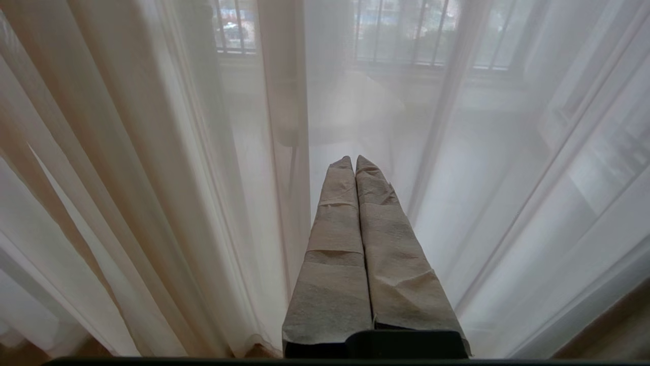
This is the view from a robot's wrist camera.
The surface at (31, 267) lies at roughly 52 cm from the camera.
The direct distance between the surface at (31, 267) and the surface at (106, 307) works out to 15 cm.
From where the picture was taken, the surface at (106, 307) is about 62 cm away.
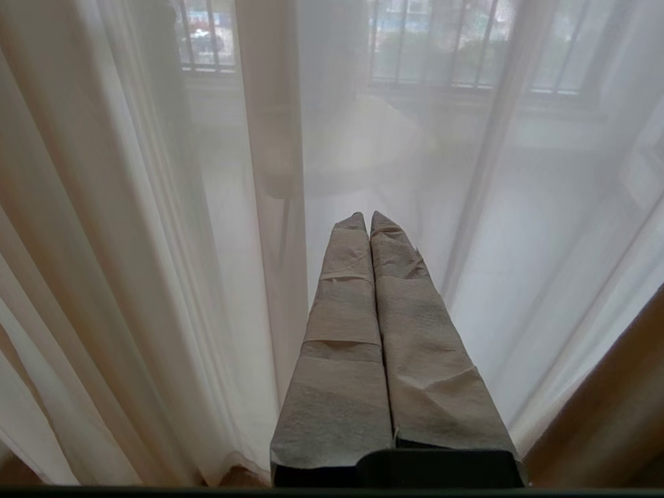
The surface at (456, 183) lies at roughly 43 cm from the camera.
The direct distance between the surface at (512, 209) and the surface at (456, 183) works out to 6 cm.
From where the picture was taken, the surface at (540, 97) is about 37 cm away.
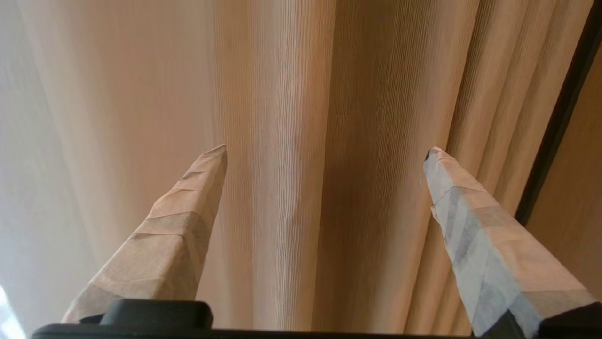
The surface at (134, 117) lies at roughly 26 cm from the camera.
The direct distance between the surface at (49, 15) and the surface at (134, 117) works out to 9 cm.
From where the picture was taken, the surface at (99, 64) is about 24 cm away.
